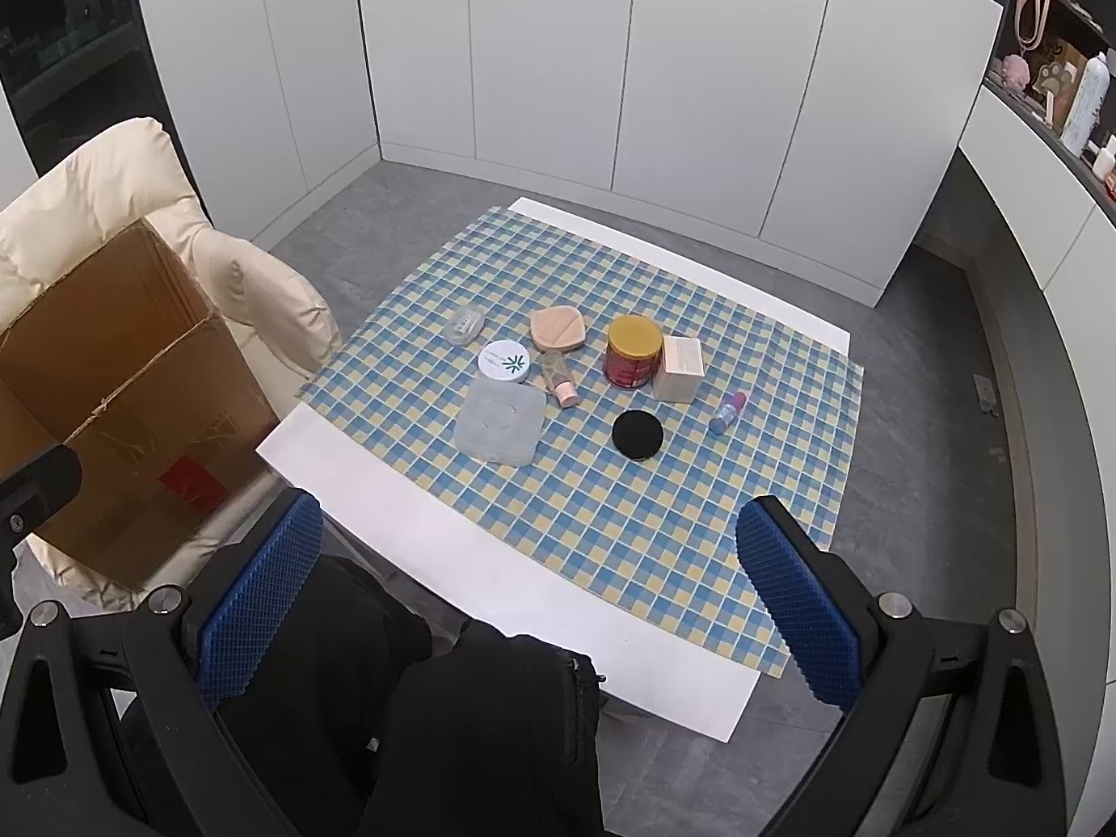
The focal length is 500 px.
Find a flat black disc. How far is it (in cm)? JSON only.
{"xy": [637, 435], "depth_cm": 48.9}
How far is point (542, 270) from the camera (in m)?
0.656
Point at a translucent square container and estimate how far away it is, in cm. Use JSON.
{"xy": [499, 424], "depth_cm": 47.5}
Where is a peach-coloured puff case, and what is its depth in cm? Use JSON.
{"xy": [558, 325], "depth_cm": 56.9}
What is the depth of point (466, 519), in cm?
43.8
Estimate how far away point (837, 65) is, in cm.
86.3
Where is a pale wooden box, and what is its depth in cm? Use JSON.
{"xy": [679, 369], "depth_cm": 48.6}
